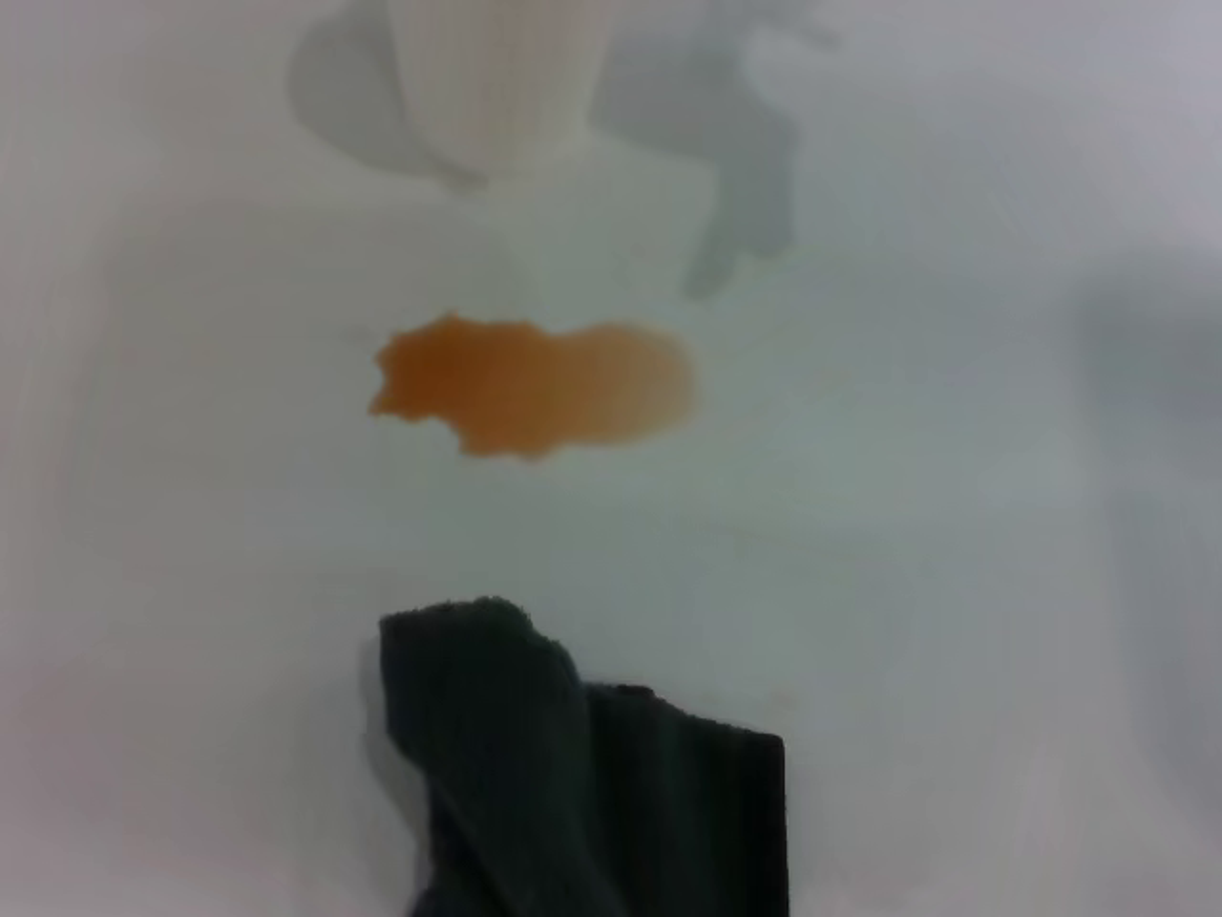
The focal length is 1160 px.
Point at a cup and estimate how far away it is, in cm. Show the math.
Position in the image: (499, 75)
Edges: (403, 87), (594, 87)
Size in pixels = 594 − 403 = 191 px
Real size ≈ 5.1 cm
Distance = focal length × real size ÷ size in pixels = 1160 × 5.1 ÷ 191 = 31.0 cm
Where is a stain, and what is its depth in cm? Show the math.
Position in the image: (520, 390)
Edges: (384, 382), (694, 396)
Size in pixels = √((694 − 384)² + (396 − 382)²) = 310 px
Real size ≈ 7.9 cm
Distance = focal length × real size ÷ size in pixels = 1160 × 7.9 ÷ 310 = 29.6 cm
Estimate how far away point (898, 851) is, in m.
0.248
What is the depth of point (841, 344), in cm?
31.6
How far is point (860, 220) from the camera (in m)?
0.341
